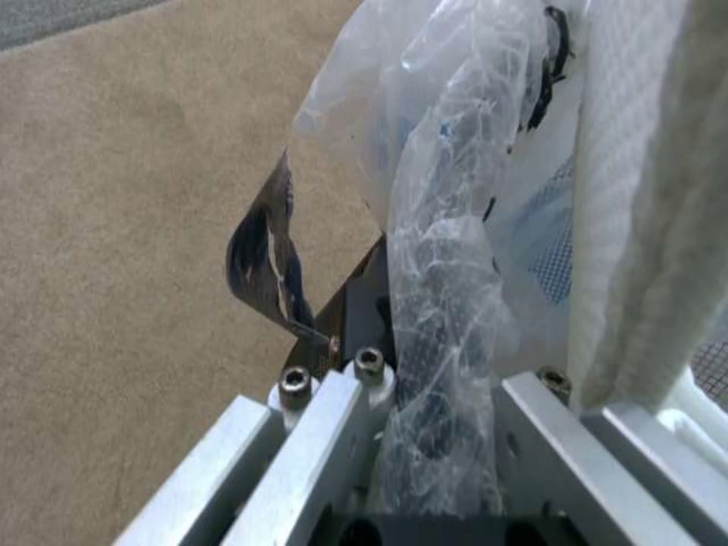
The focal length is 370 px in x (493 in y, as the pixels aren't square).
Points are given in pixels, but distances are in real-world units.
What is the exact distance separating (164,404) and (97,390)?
0.07 m

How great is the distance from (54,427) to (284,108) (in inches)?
18.74

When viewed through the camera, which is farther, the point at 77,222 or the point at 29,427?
the point at 77,222

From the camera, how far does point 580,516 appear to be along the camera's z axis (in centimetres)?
6.8

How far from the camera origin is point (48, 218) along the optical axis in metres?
0.45

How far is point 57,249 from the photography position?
44.1 centimetres

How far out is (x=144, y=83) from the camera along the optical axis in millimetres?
578

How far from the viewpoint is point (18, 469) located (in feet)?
1.16

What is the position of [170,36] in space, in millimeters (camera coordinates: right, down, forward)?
(-334, -308, 637)

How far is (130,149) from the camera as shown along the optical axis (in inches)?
20.72

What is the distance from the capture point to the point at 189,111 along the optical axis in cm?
58.7

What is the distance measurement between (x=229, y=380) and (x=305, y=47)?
0.53 meters

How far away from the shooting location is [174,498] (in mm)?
65

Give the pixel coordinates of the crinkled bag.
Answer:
[447,318]

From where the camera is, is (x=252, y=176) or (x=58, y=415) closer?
(x=58, y=415)

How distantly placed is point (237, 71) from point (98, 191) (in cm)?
28.4

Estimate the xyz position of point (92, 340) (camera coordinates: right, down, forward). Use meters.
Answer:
(-0.307, 0.057, 0.417)

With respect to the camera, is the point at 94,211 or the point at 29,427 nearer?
the point at 29,427
